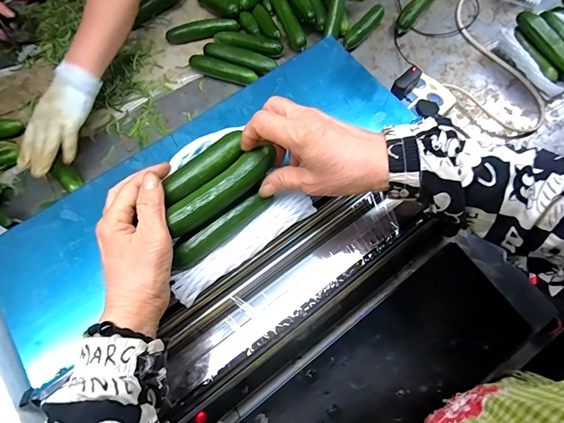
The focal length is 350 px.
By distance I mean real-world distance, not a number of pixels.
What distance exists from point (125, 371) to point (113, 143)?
0.473 meters

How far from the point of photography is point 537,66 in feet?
1.925

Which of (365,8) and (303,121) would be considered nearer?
(303,121)

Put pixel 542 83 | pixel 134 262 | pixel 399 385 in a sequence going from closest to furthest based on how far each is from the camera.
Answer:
pixel 134 262, pixel 399 385, pixel 542 83

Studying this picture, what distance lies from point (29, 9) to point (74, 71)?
381mm

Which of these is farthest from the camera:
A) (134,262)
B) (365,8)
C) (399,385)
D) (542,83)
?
(365,8)

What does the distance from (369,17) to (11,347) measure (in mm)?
750

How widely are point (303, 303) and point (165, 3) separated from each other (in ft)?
2.187

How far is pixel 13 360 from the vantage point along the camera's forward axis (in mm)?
336

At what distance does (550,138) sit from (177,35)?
2.335 feet

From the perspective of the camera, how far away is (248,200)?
34.5cm

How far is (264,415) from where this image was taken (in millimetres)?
357

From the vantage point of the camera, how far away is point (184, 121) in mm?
618

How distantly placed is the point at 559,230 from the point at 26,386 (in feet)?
1.552

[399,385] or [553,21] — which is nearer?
[399,385]

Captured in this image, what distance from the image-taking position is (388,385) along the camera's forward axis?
36.5cm

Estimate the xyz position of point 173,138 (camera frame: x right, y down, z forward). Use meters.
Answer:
(-0.132, -0.090, 0.420)

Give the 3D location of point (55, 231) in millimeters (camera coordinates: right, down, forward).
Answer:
(-247, 21, 379)

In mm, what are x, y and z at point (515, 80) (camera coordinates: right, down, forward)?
(435, -245, 635)

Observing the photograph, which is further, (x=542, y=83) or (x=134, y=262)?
(x=542, y=83)

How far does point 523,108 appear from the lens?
2.038 ft

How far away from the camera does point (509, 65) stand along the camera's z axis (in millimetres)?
642

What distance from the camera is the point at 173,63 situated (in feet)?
2.210
